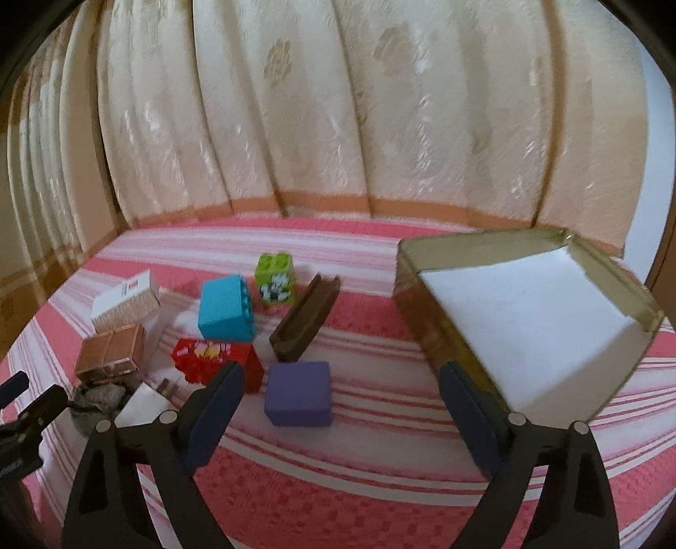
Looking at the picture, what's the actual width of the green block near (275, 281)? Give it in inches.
Just about 1.4 in.
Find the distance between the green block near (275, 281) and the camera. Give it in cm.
Its depth is about 22.0 cm.
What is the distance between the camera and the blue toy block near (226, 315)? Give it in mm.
It's 181 mm away.
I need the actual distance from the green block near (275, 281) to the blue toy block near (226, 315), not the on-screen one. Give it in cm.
Straight line: 5.6 cm.
